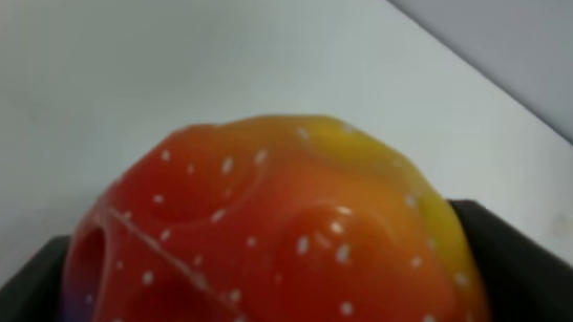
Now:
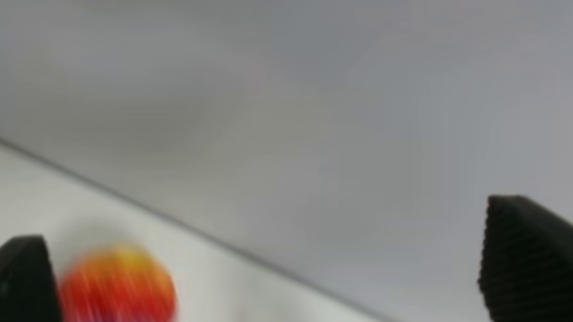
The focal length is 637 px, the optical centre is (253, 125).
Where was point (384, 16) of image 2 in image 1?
out of view
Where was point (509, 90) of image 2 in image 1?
out of view
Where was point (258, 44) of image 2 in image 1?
out of view
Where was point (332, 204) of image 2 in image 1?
out of view
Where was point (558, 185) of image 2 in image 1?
out of view
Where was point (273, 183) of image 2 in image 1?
out of view
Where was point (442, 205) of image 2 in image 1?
out of view
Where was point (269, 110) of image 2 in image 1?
out of view
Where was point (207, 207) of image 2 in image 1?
[534, 66]
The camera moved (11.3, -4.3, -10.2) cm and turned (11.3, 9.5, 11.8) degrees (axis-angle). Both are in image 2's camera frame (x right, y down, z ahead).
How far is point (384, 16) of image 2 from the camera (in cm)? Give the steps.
In image 1: out of view, so can't triangulate
Depth ~ 26.7 cm
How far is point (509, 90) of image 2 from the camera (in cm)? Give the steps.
In image 1: out of view, so can't triangulate
Depth ~ 27.3 cm
